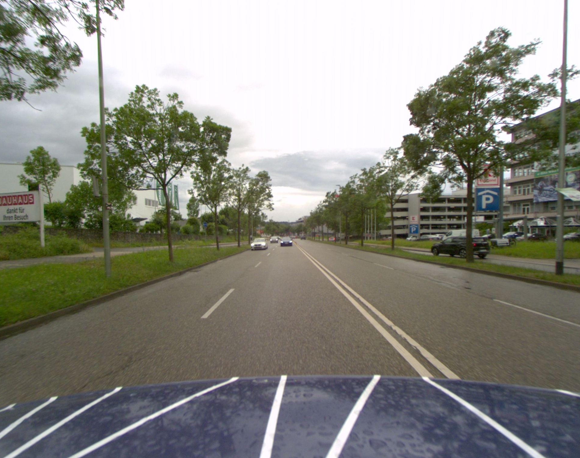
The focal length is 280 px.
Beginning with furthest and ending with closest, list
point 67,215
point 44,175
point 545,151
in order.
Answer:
point 44,175
point 67,215
point 545,151

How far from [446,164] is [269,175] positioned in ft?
68.8

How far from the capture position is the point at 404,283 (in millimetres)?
9434

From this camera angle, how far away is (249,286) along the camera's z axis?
30.5ft

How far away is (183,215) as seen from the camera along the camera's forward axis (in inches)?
1535

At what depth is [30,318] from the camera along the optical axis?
5384 mm

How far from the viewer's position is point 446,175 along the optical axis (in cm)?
1660

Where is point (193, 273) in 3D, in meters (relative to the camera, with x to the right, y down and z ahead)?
(-4.84, 2.23, 13.65)

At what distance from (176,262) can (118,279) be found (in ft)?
17.7

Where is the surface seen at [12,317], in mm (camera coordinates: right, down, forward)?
(-5370, 1706, 5161)

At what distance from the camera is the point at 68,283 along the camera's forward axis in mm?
7664

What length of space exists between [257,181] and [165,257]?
18128mm

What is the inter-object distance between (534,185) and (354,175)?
54097 mm

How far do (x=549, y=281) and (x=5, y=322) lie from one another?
14.4 meters

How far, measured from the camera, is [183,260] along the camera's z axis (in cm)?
1538

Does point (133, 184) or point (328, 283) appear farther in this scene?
point (133, 184)

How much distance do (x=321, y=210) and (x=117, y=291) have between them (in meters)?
63.8

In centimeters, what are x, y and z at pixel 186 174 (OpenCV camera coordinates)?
(-581, -300, 1531)

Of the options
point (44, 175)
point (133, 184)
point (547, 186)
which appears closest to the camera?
point (133, 184)

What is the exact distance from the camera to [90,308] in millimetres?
6682

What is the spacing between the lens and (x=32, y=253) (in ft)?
40.1

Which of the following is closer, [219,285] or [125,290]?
[125,290]
